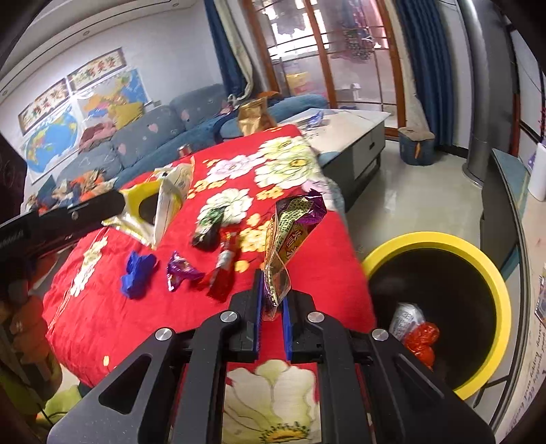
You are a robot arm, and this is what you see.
Input: the camera and the blue wrapper at (x=138, y=273) less than 40 cm apart?
Output: Yes.
Input: Pick the nearer of the surface at (x=127, y=198) and the purple wrapper at (x=181, y=270).
Output: Pretty sure it's the surface at (x=127, y=198).
Input: What is the depth value of the red wrapper at (x=224, y=270)?
Output: Roughly 23.7 cm from the viewpoint.
